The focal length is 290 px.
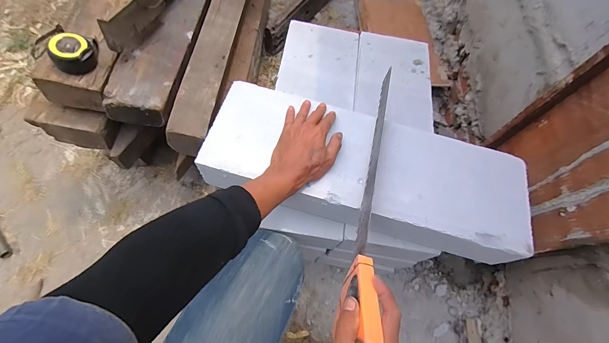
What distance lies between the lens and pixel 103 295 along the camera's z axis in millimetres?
230

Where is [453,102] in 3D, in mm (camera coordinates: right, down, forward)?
(527, -243, 1020)

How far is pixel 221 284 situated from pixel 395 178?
1.117 ft

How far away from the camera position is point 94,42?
527 millimetres

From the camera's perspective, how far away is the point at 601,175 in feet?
1.533

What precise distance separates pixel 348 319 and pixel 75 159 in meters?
0.946

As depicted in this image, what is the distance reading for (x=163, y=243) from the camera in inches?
10.61

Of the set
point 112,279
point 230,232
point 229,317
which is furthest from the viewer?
point 229,317

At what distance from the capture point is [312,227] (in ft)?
1.839

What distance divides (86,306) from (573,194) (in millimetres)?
698

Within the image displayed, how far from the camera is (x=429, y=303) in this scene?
30.36 inches

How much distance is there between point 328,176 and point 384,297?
221 mm

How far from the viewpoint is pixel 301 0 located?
1.024 meters

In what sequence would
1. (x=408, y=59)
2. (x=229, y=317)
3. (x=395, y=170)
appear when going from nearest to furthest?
1. (x=229, y=317)
2. (x=395, y=170)
3. (x=408, y=59)

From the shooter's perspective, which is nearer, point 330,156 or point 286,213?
point 330,156

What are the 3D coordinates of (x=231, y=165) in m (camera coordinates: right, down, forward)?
(-0.124, -0.010, 0.489)

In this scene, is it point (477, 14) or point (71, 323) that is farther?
point (477, 14)

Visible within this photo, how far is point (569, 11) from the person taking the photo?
1.872 ft

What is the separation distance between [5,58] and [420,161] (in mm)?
1333

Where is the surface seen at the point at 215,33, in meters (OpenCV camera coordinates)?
(-0.201, -0.311, 0.650)

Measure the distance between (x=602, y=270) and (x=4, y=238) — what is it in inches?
51.04

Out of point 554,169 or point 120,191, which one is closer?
point 554,169

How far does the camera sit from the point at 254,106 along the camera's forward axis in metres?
0.544
